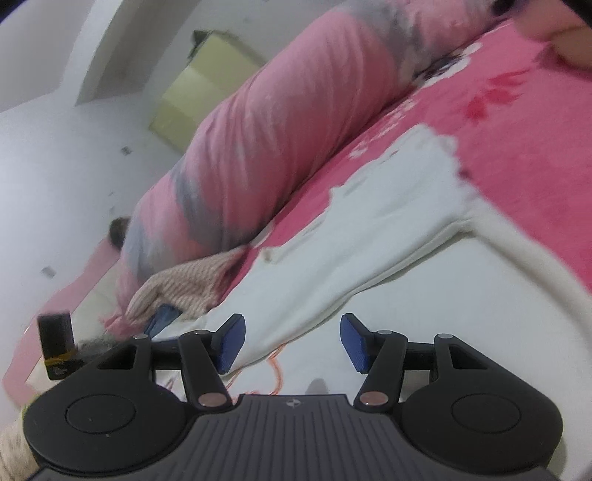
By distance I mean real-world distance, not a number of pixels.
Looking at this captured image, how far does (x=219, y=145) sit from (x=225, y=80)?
163.1 cm

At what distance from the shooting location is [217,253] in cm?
72.4

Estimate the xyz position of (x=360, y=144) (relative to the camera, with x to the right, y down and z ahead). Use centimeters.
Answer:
(13.2, -22.3, 51.6)

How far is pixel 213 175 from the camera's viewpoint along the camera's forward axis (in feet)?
1.978

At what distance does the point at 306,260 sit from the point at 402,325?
0.187 metres

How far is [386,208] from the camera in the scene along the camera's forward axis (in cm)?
24.0

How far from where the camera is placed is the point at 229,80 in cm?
175.0

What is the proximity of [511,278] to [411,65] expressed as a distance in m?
0.591

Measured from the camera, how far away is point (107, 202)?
1.477 m

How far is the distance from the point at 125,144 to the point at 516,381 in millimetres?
2432

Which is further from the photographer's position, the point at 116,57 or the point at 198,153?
the point at 116,57

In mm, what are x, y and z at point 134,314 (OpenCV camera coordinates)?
(-374, 138, 559)

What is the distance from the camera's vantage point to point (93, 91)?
1665 mm

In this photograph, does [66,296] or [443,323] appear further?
[66,296]

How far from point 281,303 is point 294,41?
568 mm

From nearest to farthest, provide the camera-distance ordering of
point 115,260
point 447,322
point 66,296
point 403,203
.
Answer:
point 447,322, point 403,203, point 66,296, point 115,260

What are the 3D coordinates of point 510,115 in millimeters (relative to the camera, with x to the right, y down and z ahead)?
(218, -141, 188)

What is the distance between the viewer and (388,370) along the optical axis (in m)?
0.068

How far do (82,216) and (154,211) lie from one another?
1.106 meters

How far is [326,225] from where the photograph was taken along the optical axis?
358mm

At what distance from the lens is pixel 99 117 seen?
1.714m

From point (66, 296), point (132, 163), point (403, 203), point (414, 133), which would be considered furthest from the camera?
point (132, 163)

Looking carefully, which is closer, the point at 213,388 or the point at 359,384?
the point at 213,388
